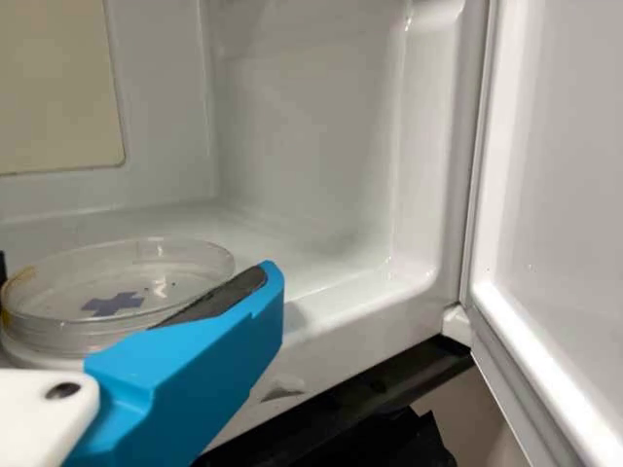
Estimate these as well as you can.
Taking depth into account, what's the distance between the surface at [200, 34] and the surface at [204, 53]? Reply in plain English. The surface at [200, 34] and the surface at [204, 53] are 1.5 centimetres apart.
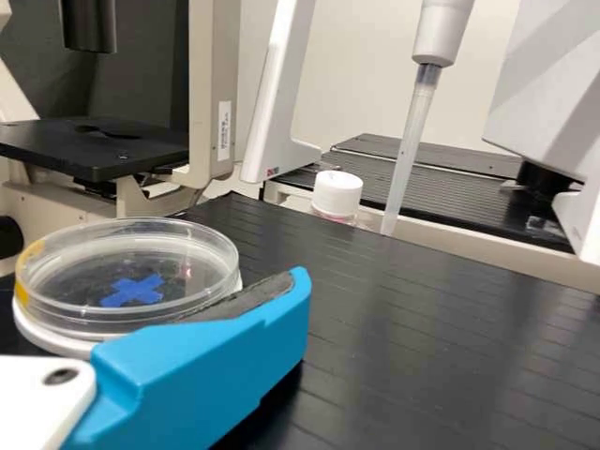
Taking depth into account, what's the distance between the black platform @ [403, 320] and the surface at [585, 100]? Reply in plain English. The black platform @ [403, 320] and the surface at [585, 100] are 28.6 centimetres apart.
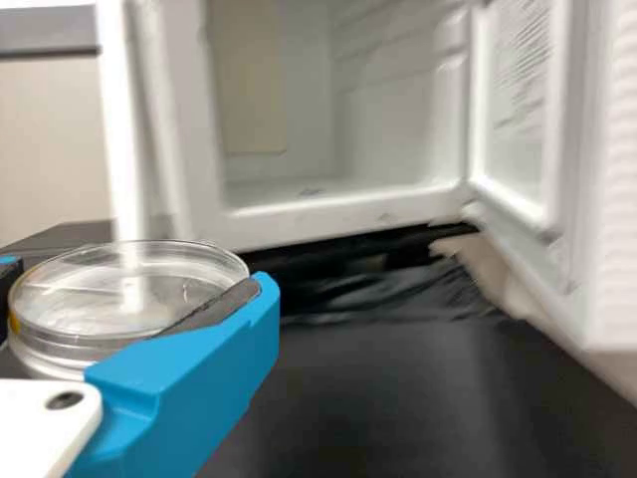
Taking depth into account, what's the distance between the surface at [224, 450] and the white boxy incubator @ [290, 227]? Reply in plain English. The surface at [224, 450] and the white boxy incubator @ [290, 227] are 21.6 centimetres apart.
